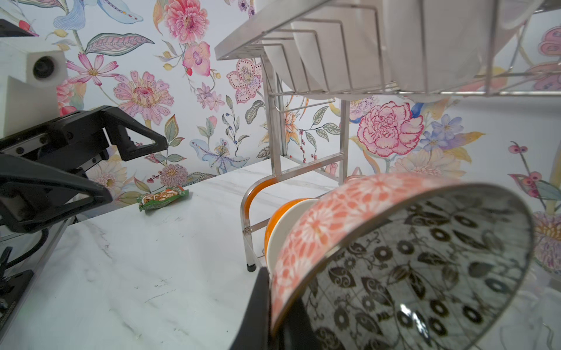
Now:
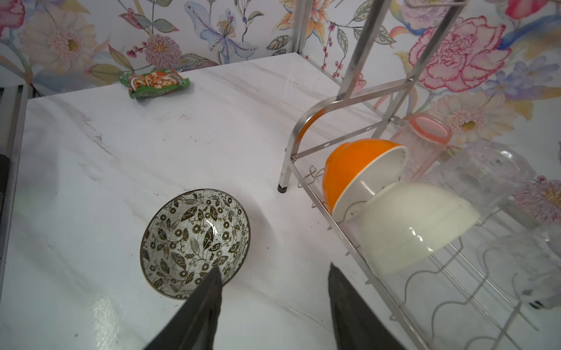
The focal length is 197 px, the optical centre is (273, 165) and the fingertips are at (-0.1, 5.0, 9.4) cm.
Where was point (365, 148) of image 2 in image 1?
[288, 205]
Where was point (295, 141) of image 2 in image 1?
[244, 215]
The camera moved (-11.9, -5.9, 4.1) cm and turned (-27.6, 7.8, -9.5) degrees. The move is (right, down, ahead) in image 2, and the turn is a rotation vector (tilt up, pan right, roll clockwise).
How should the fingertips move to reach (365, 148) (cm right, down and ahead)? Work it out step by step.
Match in image 1: (288, 205)
Lens distortion: small
Corrected for the turn = (288, 205) rotated by (27.6, -7.8, 9.5) degrees = (262, 108)
Parallax in x = 262 - 365 = -103 px
Pixels from centre = 262 - 273 = -11 px
Depth = (focal length × move right - pixels from centre × move ahead) / parallax = (197 × (-11.9) - (-11) × 4.1) / (-103) = (-2344.3 - (-45.1)) / (-103) = -2299.2 / (-103) = 22.3 cm
Right of the camera = (x - centre x) × depth / focal length = (365 - 273) × 22.3 / 197 = 10.4 cm
Down from the camera = (y - centre y) × depth / focal length = (148 - 165) × 22.3 / 197 = -1.9 cm
From the fingertips = (right, down, depth) - fingertips = (10.4, -1.9, 22.3) - (-0.1, 5.0, 9.4) = (10.5, -6.9, 12.9) cm
Is that point where the fingertips would close? no
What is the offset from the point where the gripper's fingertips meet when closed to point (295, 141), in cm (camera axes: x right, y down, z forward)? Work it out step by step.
Match in image 1: (244, 215)
Lens distortion: small
Corrected for the turn = (244, 215) rotated by (27.6, -7.8, 9.5) degrees = (215, 110)
Parallax in x = 215 - 295 = -80 px
Pixels from centre = 215 - 273 = -58 px
Depth = (focal length × move right - pixels from centre × move ahead) / parallax = (197 × (-11.9) - (-58) × 4.1) / (-80) = (-2344.3 - (-237.8)) / (-80) = -2106.5 / (-80) = 26.3 cm
Right of the camera = (x - centre x) × depth / focal length = (295 - 273) × 26.3 / 197 = 2.9 cm
Down from the camera = (y - centre y) × depth / focal length = (141 - 165) × 26.3 / 197 = -3.2 cm
From the fingertips = (right, down, depth) - fingertips = (2.9, -3.2, 26.3) - (-0.1, 5.0, 9.4) = (3.0, -8.2, 16.9) cm
Is that point where the fingertips would close? no
